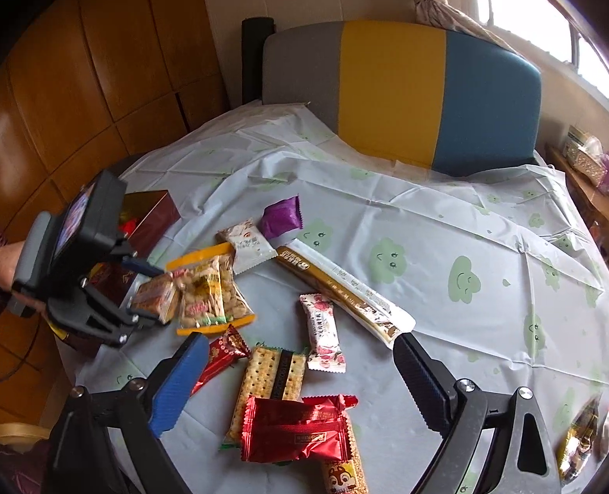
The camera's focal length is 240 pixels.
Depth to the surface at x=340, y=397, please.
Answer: 5.9 inches.
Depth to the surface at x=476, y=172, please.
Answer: 25.8 inches.
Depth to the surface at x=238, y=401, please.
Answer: 6.3 inches.
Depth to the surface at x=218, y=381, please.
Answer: 7.3 inches.
